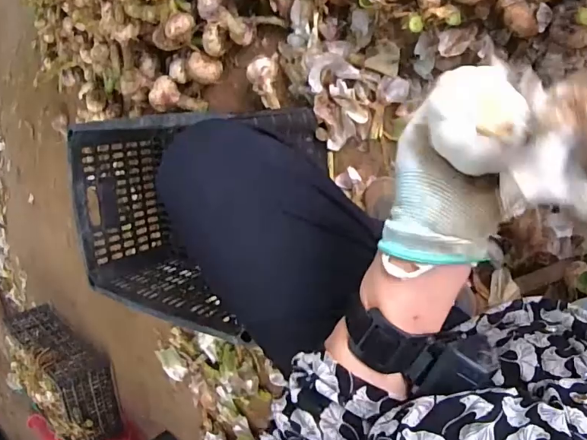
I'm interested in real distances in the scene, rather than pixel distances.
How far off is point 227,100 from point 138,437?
111.5 centimetres

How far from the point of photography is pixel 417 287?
0.277 metres

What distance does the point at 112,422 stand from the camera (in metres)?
1.392

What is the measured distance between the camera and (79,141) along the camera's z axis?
31.01 inches

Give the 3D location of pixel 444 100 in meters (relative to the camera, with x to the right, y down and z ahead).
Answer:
(0.084, -0.068, 0.247)

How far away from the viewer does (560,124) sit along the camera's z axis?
18.5 cm

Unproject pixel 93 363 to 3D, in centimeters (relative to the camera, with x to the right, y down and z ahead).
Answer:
(-67.9, 46.5, 137.8)

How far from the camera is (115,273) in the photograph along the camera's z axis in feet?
2.865

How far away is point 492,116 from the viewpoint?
9.37 inches

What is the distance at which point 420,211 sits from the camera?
270mm

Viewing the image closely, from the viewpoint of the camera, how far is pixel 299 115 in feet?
2.128

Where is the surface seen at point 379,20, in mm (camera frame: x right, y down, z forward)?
(103, -260, 566)

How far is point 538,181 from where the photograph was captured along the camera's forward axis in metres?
0.188
